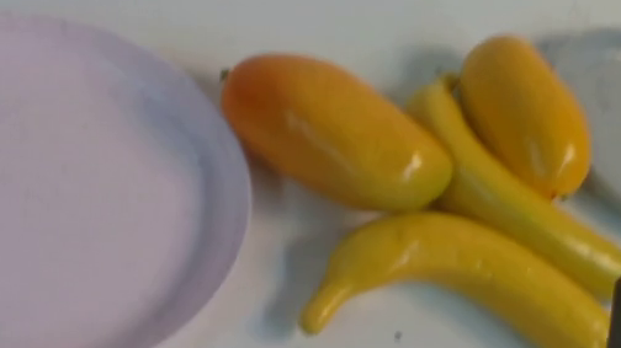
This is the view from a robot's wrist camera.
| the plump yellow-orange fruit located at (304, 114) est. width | 5.8 cm |
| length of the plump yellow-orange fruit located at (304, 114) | 11.7 cm |
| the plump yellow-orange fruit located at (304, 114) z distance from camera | 34.5 cm |
